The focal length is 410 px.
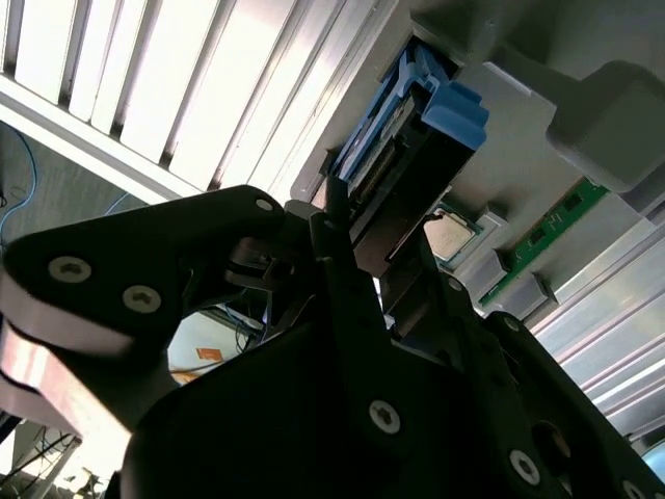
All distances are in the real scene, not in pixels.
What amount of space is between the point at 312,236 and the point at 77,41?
0.262 m

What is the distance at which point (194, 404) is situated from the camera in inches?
2.38

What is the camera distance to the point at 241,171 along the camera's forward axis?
298 mm

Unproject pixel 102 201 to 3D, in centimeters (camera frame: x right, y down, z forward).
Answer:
(-75.3, -15.3, 134.3)

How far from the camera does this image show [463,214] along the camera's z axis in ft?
0.922

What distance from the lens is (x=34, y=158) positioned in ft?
4.250

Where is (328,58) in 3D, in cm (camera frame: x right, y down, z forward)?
(-0.1, -11.5, 24.9)

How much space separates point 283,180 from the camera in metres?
0.297

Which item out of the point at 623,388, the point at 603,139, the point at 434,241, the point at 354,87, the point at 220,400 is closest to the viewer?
the point at 220,400

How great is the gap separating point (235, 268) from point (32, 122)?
0.951 ft

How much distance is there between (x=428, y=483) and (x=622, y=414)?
0.409 m

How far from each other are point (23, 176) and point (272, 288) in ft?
5.260

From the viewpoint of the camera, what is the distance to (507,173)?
26.2cm

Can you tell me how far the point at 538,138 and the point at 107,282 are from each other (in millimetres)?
253

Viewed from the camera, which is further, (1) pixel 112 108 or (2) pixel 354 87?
(1) pixel 112 108

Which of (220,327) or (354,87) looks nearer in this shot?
(354,87)

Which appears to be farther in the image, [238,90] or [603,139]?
[238,90]

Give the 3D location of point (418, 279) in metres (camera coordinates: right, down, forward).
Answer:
(0.027, 0.010, 0.127)

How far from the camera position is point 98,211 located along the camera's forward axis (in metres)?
1.367

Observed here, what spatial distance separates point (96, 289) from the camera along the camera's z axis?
68 millimetres

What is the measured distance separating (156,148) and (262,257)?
0.757 feet

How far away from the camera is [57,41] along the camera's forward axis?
0.266 meters

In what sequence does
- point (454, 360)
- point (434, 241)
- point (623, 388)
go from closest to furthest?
point (454, 360) → point (434, 241) → point (623, 388)
